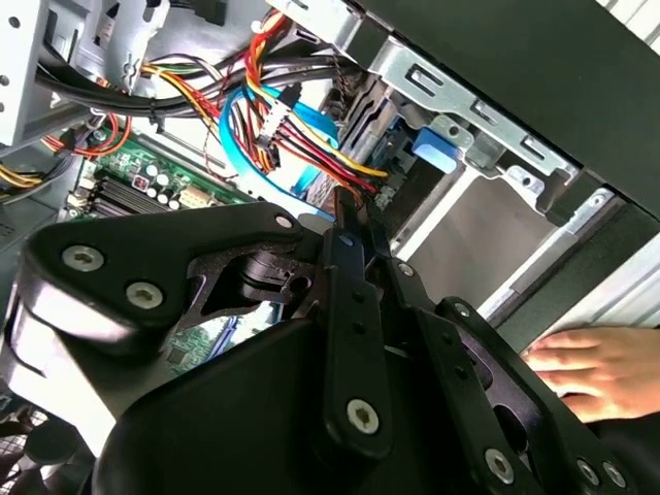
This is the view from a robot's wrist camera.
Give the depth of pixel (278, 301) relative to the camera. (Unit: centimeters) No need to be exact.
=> Pixel (278, 301) sits about 12 cm away.
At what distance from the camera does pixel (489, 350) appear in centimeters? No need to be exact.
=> 11 cm.
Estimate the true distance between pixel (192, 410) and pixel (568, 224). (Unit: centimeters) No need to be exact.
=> ~15 cm
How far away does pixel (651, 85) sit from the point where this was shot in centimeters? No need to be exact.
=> Roughly 12 cm.
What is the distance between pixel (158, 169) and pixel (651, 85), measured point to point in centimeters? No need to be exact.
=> Best guess: 29 cm.
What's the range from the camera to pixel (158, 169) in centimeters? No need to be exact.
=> It's about 30 cm away.
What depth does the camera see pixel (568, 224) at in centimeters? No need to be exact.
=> About 15 cm.
